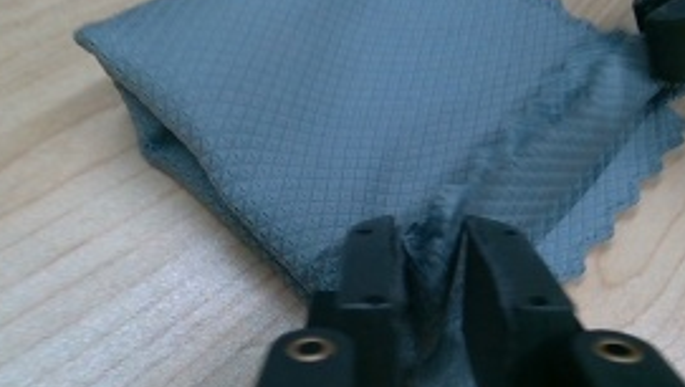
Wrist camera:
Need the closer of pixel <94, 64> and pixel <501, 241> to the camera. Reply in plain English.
Pretty sure it's pixel <501, 241>.
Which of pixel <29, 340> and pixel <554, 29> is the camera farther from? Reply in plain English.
pixel <554, 29>
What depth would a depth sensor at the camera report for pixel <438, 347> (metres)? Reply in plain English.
Approximately 0.092 meters.
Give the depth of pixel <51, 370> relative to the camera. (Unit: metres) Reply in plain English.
Roughly 0.100 meters.
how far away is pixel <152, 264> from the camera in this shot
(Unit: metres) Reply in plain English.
Depth: 0.114 meters.
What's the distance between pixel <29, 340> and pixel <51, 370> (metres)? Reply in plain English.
Roughly 0.008 meters in a straight line.
